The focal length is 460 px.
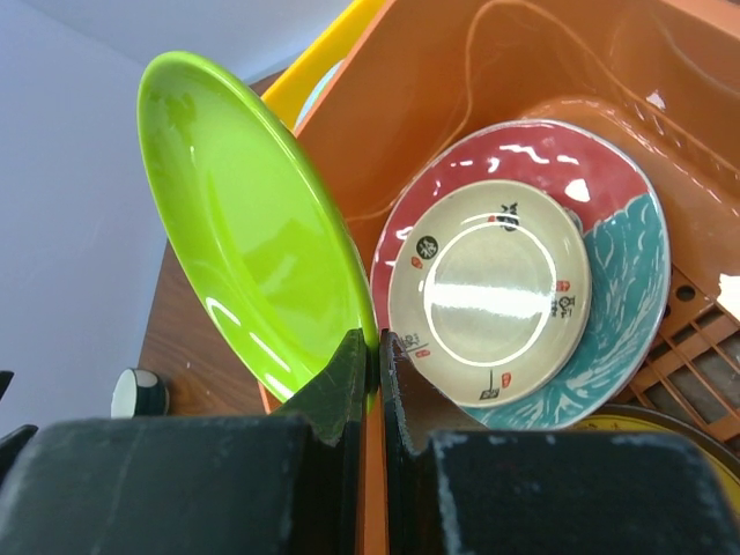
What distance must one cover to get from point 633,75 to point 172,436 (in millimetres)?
280

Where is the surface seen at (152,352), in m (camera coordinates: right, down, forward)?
(-0.423, 0.126, 0.842)

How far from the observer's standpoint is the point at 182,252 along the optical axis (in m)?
0.22

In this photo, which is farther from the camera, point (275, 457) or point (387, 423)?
point (387, 423)

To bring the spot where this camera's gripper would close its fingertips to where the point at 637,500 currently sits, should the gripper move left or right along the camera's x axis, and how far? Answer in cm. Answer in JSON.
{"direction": "right", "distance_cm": 1.9}

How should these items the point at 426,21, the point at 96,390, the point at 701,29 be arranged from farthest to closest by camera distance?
the point at 96,390, the point at 426,21, the point at 701,29

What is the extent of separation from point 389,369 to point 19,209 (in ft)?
2.97

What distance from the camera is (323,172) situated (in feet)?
1.09

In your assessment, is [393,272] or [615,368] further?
[393,272]

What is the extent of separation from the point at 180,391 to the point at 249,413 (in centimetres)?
21.0

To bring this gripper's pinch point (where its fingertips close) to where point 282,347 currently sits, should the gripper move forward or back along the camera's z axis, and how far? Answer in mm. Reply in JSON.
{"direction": "forward", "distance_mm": 65}

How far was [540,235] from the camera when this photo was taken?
28.3cm

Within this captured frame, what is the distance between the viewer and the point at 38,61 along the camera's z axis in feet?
2.50

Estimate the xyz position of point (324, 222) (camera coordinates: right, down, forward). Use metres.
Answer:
(-0.014, -0.016, 0.119)

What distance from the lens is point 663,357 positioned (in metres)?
0.26

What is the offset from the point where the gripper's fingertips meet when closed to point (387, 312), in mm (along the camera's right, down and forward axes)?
(8, 4, 204)

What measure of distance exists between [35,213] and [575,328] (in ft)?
2.91

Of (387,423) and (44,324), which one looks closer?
(387,423)

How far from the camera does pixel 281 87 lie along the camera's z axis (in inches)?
22.38

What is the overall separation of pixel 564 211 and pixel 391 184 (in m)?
0.14

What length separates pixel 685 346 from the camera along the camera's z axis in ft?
0.83

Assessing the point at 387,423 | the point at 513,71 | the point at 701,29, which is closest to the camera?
the point at 387,423

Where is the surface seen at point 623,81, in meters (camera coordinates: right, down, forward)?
(0.138, -0.114, 0.253)

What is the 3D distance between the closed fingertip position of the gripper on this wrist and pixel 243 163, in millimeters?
84

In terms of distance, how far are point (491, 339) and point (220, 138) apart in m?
0.21

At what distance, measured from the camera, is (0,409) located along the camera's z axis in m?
0.77

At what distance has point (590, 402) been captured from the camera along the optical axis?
9.67 inches
